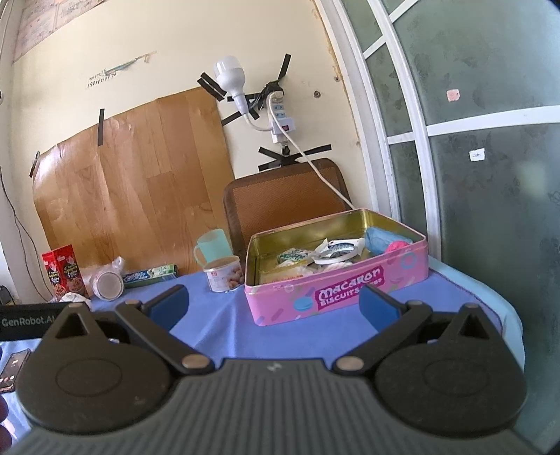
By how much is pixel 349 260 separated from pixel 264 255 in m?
0.255

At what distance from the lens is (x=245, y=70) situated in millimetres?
695

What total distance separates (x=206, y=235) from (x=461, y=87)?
696 millimetres

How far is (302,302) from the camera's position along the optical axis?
36.1 cm

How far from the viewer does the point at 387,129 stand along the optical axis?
67.5cm

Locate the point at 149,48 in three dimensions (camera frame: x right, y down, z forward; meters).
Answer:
(-0.404, -0.577, 0.638)

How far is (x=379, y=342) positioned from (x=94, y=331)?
0.280 ft

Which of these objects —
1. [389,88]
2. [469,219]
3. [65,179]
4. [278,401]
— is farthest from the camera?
[65,179]

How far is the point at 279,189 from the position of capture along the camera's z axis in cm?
74.0

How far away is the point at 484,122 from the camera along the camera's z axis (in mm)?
292

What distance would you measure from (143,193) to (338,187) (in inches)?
23.44

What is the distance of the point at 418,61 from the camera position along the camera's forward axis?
1.280ft

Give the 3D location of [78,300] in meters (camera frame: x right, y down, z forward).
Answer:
(-0.463, 0.184, 0.474)

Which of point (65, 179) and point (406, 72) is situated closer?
point (406, 72)

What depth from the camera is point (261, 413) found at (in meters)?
0.040

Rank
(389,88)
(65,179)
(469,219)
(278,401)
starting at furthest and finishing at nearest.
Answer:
(65,179) > (389,88) > (469,219) > (278,401)

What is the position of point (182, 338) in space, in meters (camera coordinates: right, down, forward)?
(-0.145, 0.185, 0.375)

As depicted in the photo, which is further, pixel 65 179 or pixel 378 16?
pixel 65 179

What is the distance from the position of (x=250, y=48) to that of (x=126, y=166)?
53.4 cm

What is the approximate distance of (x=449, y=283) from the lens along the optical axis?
0.330 metres

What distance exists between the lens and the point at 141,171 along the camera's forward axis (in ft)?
2.324

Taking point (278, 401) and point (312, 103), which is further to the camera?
point (312, 103)

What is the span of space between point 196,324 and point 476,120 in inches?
23.39
